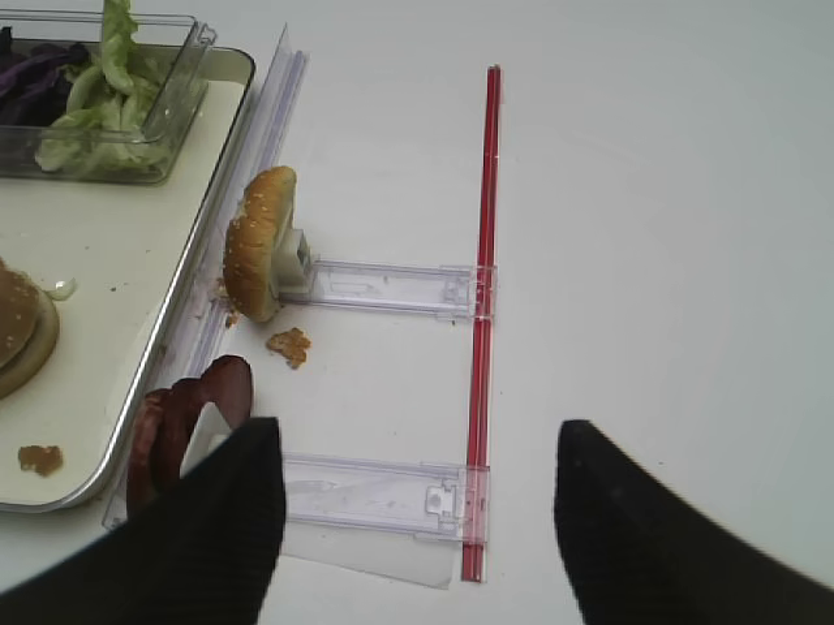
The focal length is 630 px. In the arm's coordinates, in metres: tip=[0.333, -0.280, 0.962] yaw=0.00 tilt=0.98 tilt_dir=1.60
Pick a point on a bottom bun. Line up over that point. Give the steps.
Bottom bun: pixel (28, 363)
Spot straight below the gripper: below the picture
Error right in the picture ~ -0.226 m
Error up in the picture ~ 0.130 m
Picture right, in the arm's axes = (cos(yaw), sin(yaw)) = (cos(0.00), sin(0.00)) = (1.000, 0.000)
Picture up, in the arm's axes = (-sin(yaw), cos(yaw)) = (0.000, 1.000)
Move = error right * picture right + error up * picture up = -0.226 * (1.000, 0.000) + 0.130 * (0.000, 1.000) = (-0.226, 0.130) m
Target = tip + move = (0.333, -0.280) + (-0.226, 0.130) = (0.107, -0.150) m
Distance to move = sqrt((-0.226)**2 + 0.130**2) = 0.261 m
Lined up before moving (within 0.02 m)? 0.261 >= 0.02, so no
